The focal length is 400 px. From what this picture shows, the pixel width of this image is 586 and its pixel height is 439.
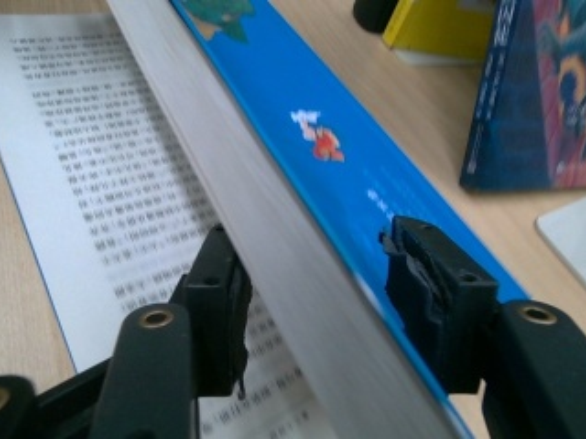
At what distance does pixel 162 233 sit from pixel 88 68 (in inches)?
4.52

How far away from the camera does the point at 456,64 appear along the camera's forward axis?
34.4 centimetres

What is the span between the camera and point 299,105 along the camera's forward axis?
7.88 inches

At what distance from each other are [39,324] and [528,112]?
264 millimetres

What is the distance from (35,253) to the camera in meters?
0.152

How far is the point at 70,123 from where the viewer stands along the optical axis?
0.192 metres

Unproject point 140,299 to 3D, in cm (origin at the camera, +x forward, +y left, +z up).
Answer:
(15.4, 6.0, -3.1)

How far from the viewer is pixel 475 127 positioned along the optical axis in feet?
0.770

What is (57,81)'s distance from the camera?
20.5cm

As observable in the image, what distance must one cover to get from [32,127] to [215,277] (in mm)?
162

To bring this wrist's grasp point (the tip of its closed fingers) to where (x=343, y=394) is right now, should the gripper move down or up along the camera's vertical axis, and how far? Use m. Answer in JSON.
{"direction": "down", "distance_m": 0.027}

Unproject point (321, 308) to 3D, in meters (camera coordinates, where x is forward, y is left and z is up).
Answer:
(0.084, -0.006, -0.019)

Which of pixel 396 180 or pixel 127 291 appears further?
pixel 396 180

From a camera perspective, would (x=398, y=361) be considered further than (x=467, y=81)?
No

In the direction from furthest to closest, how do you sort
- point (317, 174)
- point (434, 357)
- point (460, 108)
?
point (460, 108) > point (317, 174) > point (434, 357)

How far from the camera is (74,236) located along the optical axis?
0.160 metres

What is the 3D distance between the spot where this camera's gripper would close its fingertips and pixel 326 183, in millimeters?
64

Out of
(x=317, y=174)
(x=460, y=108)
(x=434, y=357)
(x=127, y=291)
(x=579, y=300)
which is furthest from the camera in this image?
(x=460, y=108)

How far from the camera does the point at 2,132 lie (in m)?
0.178

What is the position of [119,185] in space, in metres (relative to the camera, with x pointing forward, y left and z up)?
(0.180, 0.079, 0.015)

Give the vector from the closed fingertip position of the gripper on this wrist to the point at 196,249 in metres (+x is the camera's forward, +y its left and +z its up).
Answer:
(0.061, 0.049, -0.007)

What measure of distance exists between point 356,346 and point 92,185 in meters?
0.146

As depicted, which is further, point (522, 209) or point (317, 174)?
point (522, 209)

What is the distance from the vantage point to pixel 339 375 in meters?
0.078

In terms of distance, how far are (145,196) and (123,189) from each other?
0.010 m

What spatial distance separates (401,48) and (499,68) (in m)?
0.127

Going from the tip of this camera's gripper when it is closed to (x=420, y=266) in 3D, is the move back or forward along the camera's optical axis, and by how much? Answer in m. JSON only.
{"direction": "back", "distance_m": 0.023}
